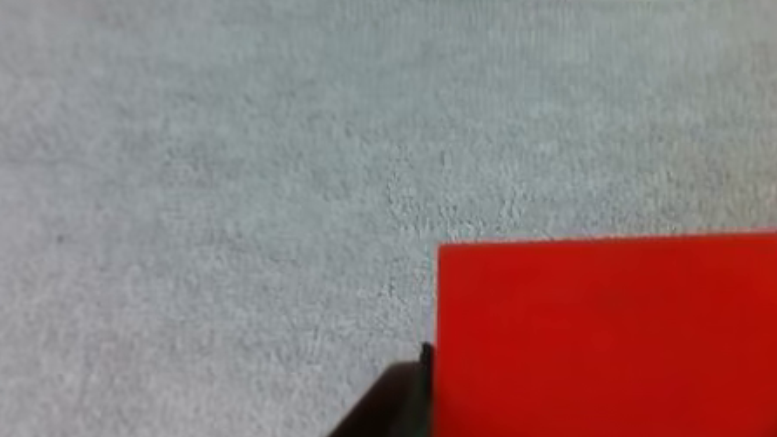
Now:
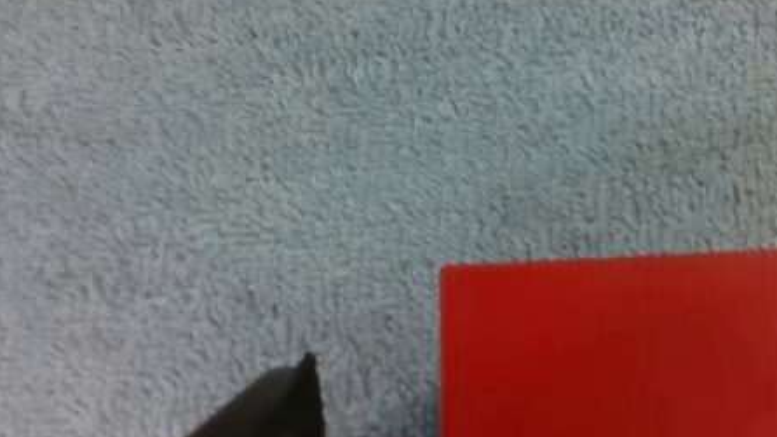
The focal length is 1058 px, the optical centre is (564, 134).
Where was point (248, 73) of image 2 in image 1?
[384, 226]
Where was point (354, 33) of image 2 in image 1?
[453, 207]
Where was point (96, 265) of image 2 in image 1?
[278, 340]
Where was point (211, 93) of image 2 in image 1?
[360, 236]
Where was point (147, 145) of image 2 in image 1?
[316, 265]
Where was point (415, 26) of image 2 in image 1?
[493, 207]
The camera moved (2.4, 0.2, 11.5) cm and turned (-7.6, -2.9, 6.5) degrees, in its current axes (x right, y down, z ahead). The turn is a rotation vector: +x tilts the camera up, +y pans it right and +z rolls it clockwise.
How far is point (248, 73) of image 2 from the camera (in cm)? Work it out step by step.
Match in image 1: (384, 226)
Lens distortion: small
Without the rotation = (384, 226) rotated by (7.6, 2.9, -6.5) degrees = (443, 102)
Disparity in x = 443 - 248 = 195 px
Pixels from centre = 443 - 564 = -121 px
Depth = (focal length × move right - pixels from centre × move ahead) / disparity = (1058 × 2.4 - (-121) × 11.5) / 195 = (2539.2 - (-1391.5)) / 195 = 3930.7 / 195 = 20.2 cm
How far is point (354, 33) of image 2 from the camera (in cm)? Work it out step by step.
Match in image 1: (453, 207)
Lens distortion: small
Without the rotation = (453, 207) rotated by (7.6, 2.9, -6.5) degrees = (508, 76)
Disparity in x = 508 - 354 = 154 px
Pixels from centre = 508 - 564 = -56 px
Depth = (focal length × move right - pixels from centre × move ahead) / disparity = (1058 × 2.4 - (-56) × 11.5) / 154 = (2539.2 - (-644)) / 154 = 3183.2 / 154 = 20.7 cm
